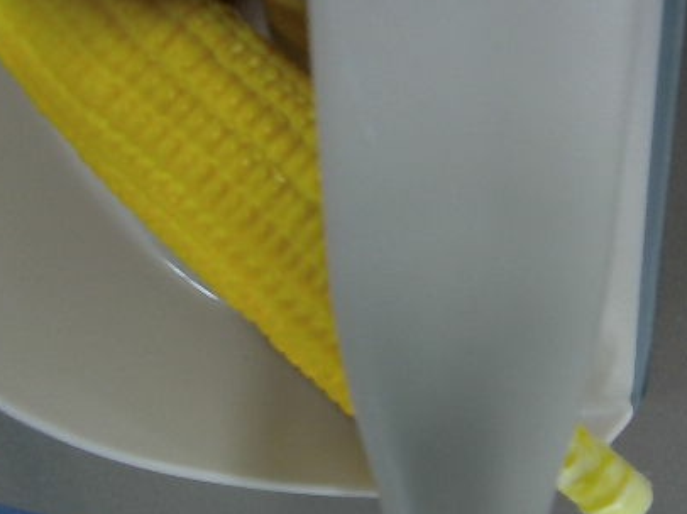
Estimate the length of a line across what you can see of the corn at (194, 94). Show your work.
Actual size ≈ 4.3 cm
Endpoints: (106, 183), (254, 35)
Size in pixels = √((254 − 106)² + (183 − 35)²) = 209 px
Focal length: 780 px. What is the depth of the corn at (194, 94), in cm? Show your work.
Distance from the camera = focal length × actual size ÷ size in pixels = 780 × 4.3 ÷ 209 = 16.0 cm
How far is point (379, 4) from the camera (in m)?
0.095
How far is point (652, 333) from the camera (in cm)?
19.2
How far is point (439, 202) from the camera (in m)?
0.100
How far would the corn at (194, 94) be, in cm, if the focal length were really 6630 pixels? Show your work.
Distance from the camera = focal length × actual size ÷ size in pixels = 6630 × 4.3 ÷ 209 = 136.4 cm
